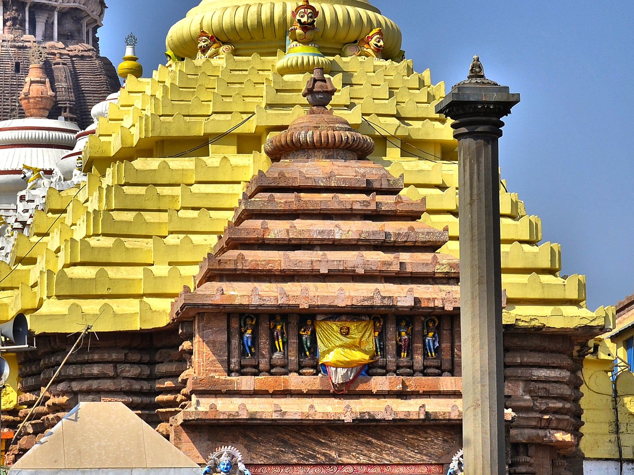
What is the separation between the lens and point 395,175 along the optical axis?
110 ft

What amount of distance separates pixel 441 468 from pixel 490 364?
3.35 meters

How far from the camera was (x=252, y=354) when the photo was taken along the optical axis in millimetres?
28870

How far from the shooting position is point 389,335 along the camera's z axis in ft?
95.5

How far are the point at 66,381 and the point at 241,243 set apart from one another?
429 centimetres

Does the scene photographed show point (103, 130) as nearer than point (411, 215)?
No

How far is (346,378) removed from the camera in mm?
28758

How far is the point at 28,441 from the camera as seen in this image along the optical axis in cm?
3280

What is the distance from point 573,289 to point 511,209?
2385 millimetres

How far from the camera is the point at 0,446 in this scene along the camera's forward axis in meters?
25.4

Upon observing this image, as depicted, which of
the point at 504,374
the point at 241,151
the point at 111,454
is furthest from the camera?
the point at 241,151

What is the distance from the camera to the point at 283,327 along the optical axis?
28978mm

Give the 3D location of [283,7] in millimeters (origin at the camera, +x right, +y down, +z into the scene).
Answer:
(-630, -4304, 39300)

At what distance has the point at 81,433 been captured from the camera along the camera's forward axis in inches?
1004

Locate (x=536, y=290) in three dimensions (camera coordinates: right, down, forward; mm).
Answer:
(3459, 838, 33176)

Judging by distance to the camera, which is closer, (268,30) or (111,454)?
(111,454)

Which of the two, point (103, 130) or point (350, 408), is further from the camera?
point (103, 130)

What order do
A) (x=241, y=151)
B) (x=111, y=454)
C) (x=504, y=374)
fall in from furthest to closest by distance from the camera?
(x=241, y=151) > (x=504, y=374) > (x=111, y=454)

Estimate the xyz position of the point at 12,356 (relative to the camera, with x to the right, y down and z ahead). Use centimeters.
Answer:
(-504, 197, 3500)

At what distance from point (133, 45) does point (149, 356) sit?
21673mm

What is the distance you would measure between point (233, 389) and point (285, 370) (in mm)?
824

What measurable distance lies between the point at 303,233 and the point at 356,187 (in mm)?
1544

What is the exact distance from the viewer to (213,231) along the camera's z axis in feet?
111
